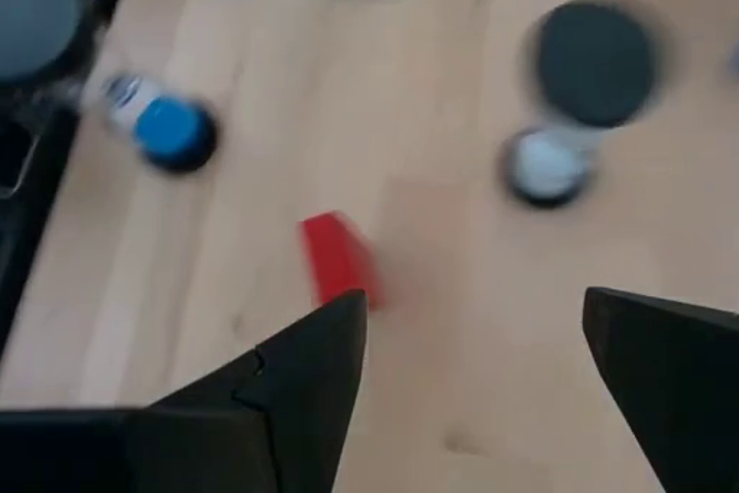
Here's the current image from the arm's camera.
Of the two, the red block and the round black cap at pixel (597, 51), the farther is the red block.
